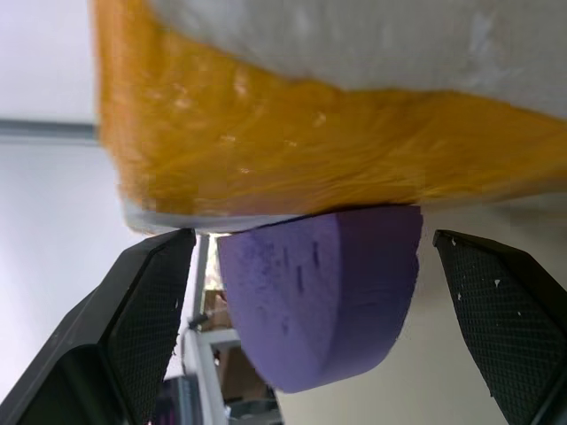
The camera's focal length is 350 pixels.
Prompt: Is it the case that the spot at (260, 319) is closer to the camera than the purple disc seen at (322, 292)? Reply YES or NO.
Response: NO

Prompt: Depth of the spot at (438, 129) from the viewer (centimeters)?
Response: 5.5

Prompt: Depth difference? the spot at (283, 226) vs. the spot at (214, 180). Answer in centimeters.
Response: 3.3

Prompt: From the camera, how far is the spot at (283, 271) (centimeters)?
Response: 9.9

